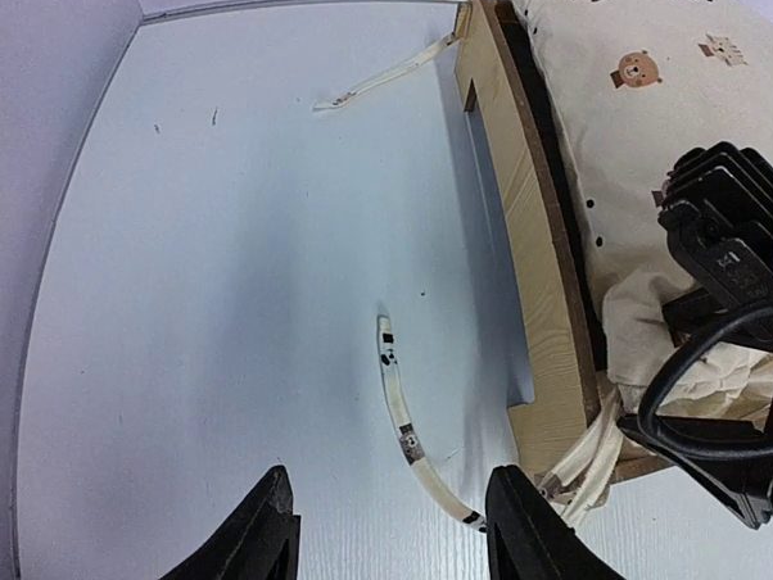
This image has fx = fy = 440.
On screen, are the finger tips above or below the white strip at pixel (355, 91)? Below.
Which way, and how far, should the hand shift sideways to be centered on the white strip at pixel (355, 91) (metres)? Left by 0.043m.
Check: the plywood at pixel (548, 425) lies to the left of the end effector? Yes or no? No.
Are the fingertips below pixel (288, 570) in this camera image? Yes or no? No.
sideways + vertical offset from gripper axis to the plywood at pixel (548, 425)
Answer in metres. Right by 0.085m and down by 0.090m.
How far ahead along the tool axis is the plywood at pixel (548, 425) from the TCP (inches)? ~4.1in.
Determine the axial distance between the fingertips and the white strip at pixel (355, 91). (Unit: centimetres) ~36.9cm.
